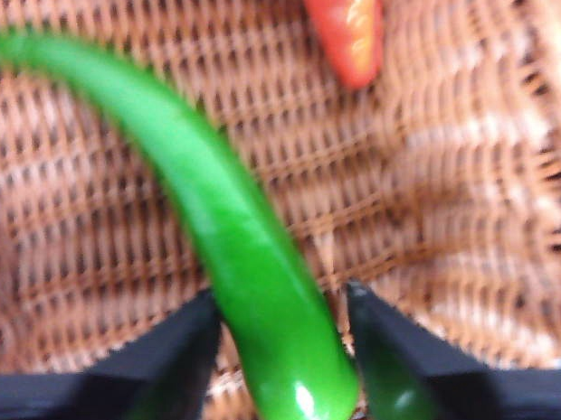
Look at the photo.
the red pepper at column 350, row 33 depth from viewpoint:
13 cm
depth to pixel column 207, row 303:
12 cm
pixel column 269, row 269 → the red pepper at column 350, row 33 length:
8 cm
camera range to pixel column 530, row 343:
12 cm
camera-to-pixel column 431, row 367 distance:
8 cm
